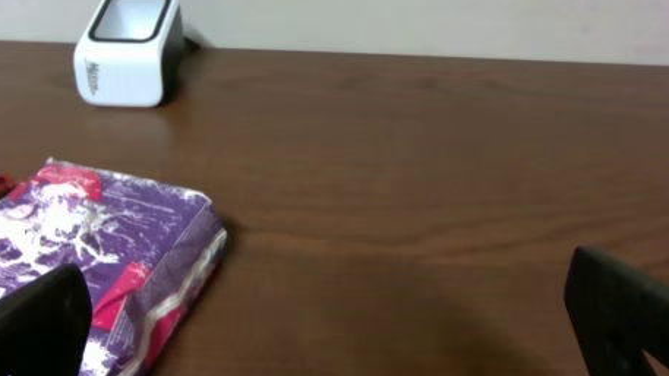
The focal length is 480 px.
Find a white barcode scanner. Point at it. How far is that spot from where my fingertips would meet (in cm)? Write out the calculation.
Where the fingertips would meet: at (315, 301), depth ≈ 9.5 cm
White barcode scanner: at (131, 47), depth ≈ 46.1 cm
Forward = object depth − fingertip depth = 46.1 − 9.5 = 36.6 cm
Right of the fingertips ≈ -18.0 cm
Down from the fingertips ≈ -11.2 cm
Straight-line distance = √(forward² + right² + down²) = √(36.6² + (-18.0)² + (-11.2)²) = 42.3 cm
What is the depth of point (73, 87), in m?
0.528
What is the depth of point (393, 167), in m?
0.408
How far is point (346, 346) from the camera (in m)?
0.265
